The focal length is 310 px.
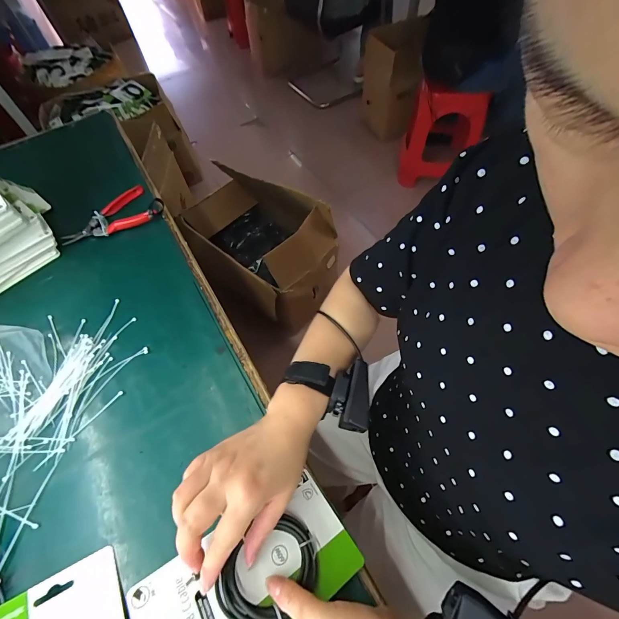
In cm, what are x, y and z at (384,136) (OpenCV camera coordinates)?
(43.8, -101.4, 183.8)

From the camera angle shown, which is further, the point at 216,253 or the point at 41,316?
the point at 216,253

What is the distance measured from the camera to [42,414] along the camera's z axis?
39.1 cm

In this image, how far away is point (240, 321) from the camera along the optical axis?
3.943 feet

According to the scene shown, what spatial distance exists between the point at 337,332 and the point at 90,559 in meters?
0.339

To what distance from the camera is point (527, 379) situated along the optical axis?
21.3 centimetres

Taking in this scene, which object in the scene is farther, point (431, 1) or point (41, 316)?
point (431, 1)

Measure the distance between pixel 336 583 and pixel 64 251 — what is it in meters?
0.614

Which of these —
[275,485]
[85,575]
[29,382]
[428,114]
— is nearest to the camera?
[275,485]

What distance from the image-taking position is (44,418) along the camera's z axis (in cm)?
38.8

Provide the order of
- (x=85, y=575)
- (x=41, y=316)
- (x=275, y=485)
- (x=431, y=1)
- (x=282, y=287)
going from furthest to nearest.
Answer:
(x=431, y=1), (x=282, y=287), (x=41, y=316), (x=85, y=575), (x=275, y=485)

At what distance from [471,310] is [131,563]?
401 mm

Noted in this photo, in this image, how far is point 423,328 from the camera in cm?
30.7

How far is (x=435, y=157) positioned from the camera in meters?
1.686

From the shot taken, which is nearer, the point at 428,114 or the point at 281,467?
the point at 281,467

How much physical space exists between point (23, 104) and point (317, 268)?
6.526ft

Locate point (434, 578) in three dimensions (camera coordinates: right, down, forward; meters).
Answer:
(0.167, 0.362, 0.422)

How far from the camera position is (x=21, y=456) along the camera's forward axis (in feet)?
1.211

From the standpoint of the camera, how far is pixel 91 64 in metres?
1.510

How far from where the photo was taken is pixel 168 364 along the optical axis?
16.46 inches

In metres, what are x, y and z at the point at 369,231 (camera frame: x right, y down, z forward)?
(0.380, -0.495, 2.002)

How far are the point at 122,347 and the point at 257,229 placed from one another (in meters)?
1.047

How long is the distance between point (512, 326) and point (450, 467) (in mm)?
147
